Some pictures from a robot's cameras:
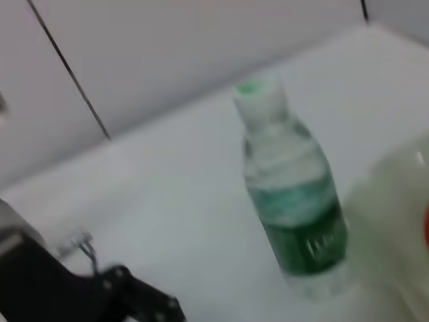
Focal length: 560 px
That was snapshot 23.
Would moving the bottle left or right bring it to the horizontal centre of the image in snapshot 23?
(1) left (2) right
1
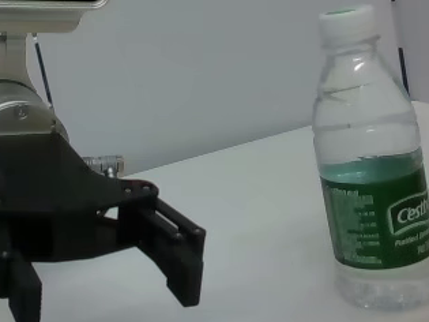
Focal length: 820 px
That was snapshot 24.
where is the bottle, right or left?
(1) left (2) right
2
